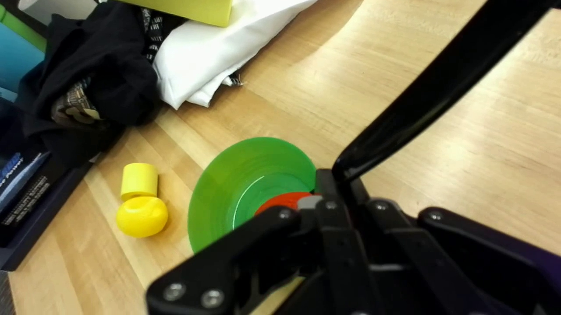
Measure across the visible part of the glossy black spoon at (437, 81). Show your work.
Actual span ≈ 1.4 cm
Edge pixels: (425, 68), (457, 101)
Span in pixels = √((457 − 425)² + (101 − 68)²) = 46 px
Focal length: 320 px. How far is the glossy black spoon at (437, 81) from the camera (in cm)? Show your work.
Depth = focal length × actual span / span in pixels = 320 × 1.4 / 46 = 9.7 cm
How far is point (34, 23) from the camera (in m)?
0.595
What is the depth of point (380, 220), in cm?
11.7
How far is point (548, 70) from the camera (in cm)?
23.9
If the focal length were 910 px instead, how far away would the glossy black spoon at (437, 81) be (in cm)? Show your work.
Depth = focal length × actual span / span in pixels = 910 × 1.4 / 46 = 27.7 cm
